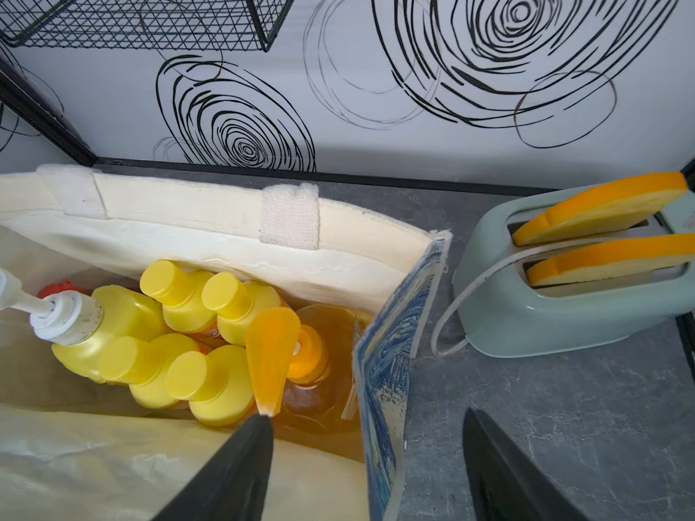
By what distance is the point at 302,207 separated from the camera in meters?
0.198

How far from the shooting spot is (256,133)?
580 millimetres

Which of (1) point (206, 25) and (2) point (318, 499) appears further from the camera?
(1) point (206, 25)

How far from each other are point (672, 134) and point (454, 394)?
44.9 centimetres

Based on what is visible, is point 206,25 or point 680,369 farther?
point 206,25

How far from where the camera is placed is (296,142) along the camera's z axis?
1.879ft

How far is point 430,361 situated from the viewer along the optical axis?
15.54 inches

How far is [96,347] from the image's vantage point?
9.39 inches

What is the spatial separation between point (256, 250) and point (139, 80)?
539 mm

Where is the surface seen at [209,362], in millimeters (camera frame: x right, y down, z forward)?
(-89, 62, 197)

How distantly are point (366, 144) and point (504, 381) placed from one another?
0.418 metres

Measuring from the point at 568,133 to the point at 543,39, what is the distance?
0.143 m

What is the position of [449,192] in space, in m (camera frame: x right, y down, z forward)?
(0.183, -0.112, 0.510)

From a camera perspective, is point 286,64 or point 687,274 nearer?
point 687,274

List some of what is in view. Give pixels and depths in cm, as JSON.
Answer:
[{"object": "pale green toaster", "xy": [566, 317], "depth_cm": 24.5}]

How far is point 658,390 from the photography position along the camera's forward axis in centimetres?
33.2

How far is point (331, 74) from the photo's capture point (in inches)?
17.54

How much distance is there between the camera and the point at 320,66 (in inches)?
17.32
